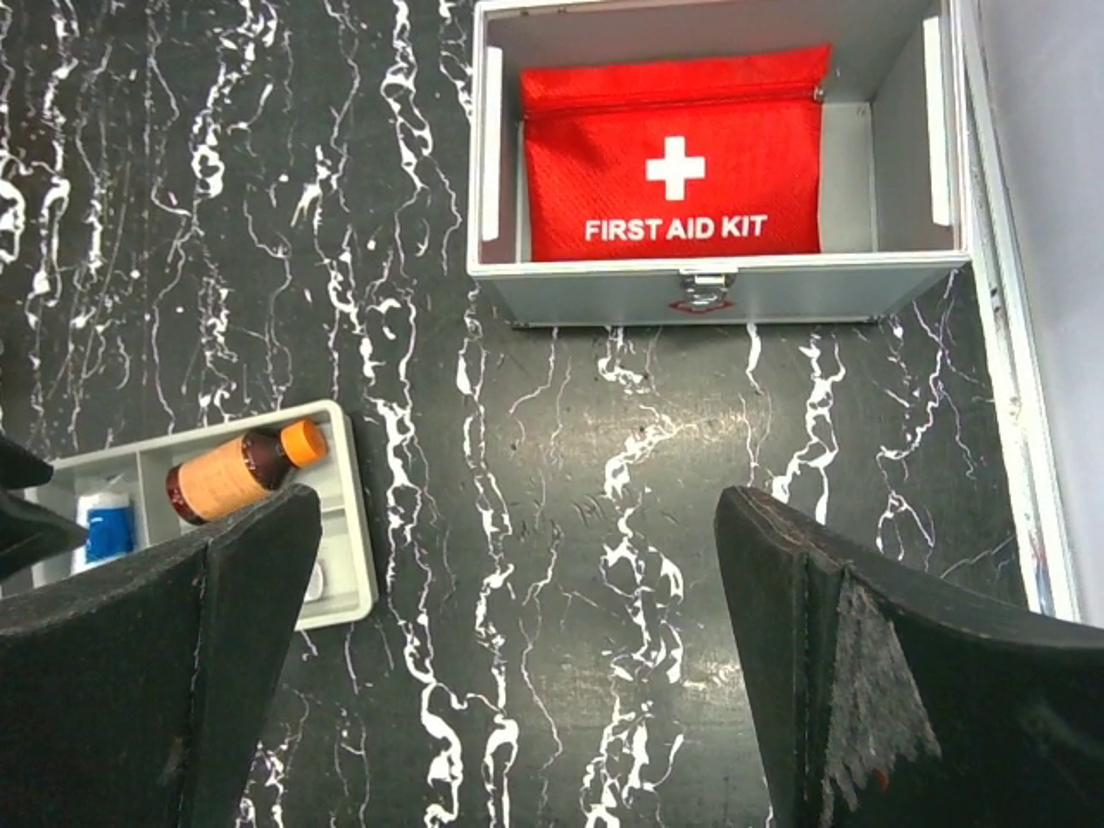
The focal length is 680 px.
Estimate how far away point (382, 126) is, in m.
0.505
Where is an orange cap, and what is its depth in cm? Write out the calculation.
Location: (304, 444)
Opposite edges: (294, 423), (313, 462)
Apparent span = sqrt((313 - 294)**2 + (462 - 423)**2) = 43 px
Physical span ~ 2.8 cm
Distance from the camera = focal length * physical span / apparent span = 680 * 2.8 / 43 = 44.3 cm
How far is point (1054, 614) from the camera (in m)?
0.415
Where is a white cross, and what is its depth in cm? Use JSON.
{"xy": [673, 168], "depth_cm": 42.0}
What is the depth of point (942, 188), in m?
0.341
